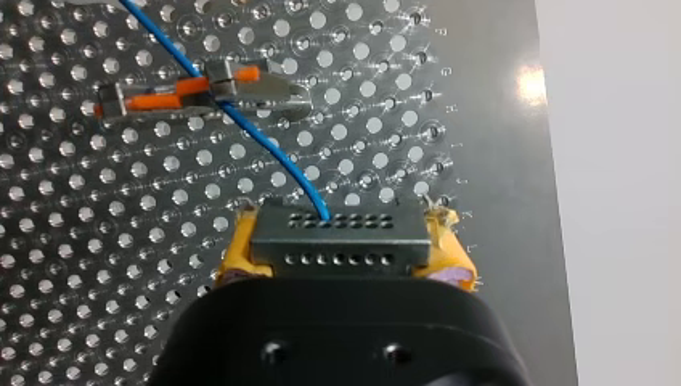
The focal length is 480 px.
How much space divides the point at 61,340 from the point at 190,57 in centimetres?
20.2

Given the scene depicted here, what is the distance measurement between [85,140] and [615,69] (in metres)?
0.323

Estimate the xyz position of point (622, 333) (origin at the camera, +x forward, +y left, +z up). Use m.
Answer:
(0.327, -0.188, -0.085)

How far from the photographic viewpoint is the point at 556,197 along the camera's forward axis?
303 mm

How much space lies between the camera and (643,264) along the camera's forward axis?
31.8 cm

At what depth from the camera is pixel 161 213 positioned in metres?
0.300

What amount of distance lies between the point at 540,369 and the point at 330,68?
9.34 inches

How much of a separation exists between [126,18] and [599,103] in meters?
0.286

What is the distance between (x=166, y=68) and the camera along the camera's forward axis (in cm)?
28.4

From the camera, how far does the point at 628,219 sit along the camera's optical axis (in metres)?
0.313

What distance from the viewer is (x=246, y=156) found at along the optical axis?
0.958ft

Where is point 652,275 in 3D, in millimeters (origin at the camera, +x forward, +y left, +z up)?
(319, -204, -46)

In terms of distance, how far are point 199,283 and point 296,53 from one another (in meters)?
0.155

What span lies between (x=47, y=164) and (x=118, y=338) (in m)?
0.118

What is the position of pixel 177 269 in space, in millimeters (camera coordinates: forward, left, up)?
(306, 104, -40)

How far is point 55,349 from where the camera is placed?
320 millimetres

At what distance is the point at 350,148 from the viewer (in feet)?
0.987

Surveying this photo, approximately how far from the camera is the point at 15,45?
0.281m
